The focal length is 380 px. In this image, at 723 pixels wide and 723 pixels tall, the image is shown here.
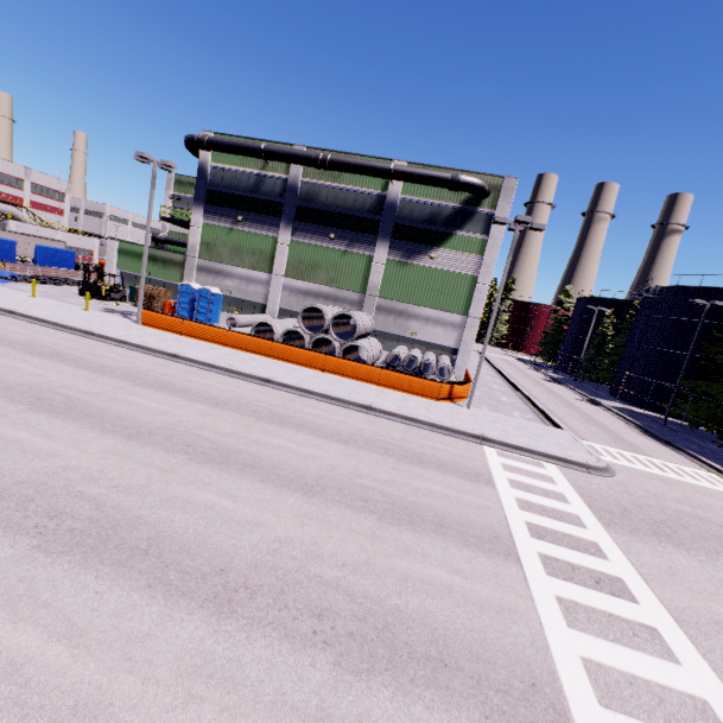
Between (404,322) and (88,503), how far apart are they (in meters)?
24.9

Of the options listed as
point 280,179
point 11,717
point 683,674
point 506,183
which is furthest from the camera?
point 280,179

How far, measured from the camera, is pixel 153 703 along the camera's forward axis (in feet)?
13.7

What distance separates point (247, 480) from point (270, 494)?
79cm

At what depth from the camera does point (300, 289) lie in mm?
31212

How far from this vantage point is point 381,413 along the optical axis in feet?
55.6

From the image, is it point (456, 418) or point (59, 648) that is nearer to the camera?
point (59, 648)

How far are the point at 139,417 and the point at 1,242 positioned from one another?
35048 millimetres

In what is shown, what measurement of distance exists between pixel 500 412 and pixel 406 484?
14032mm

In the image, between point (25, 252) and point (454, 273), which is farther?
point (25, 252)

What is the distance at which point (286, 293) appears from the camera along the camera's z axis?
103 feet

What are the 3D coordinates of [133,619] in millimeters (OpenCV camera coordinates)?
(-3101, 3508, 5098)

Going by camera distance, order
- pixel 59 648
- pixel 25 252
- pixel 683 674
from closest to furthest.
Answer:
1. pixel 59 648
2. pixel 683 674
3. pixel 25 252

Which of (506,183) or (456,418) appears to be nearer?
(456,418)

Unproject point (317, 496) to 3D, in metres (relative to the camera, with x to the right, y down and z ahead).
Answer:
(-1.06, 3.28, 9.14)

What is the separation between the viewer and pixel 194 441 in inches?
418

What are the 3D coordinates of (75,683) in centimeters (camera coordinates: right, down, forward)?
(-322, 363, 420)

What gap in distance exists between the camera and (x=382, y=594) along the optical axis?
6510 mm

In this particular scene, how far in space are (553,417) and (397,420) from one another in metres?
12.3

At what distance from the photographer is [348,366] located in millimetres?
21527

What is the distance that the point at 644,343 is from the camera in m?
39.4

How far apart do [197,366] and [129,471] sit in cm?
1027

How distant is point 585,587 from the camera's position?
7.92 m
